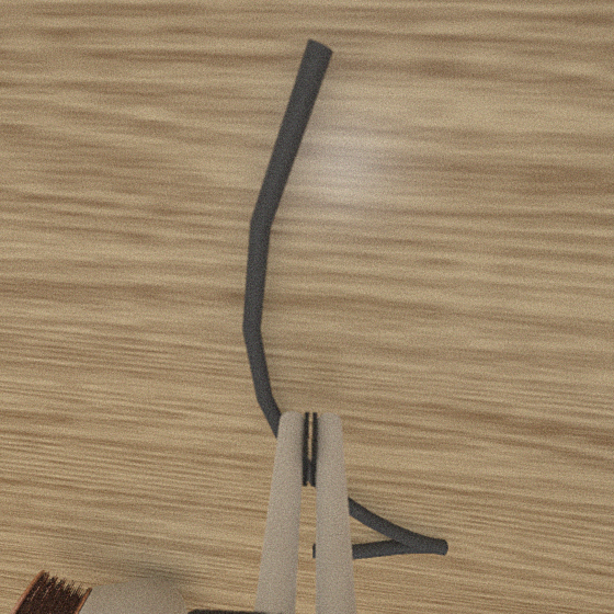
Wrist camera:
Query: How far does the hand need to go straight ahead to be even with point 370,323 (centimetres)?
Result: Looks like 1.0 cm.
Query: Project the fingertip-to-point 70,237 vector onto the approach axis: how long is it (centimetres)?
Result: I'd say 1.6 cm.
Query: How much should the claw move across and up or down to aim at point 70,237 (centimetres)?
Result: Roughly 7.0 cm left and 5.5 cm up.
Query: Sideways move to line up with point 370,323, please. (Unit: centimetres)
Result: 1.7 cm right to line up with point 370,323.
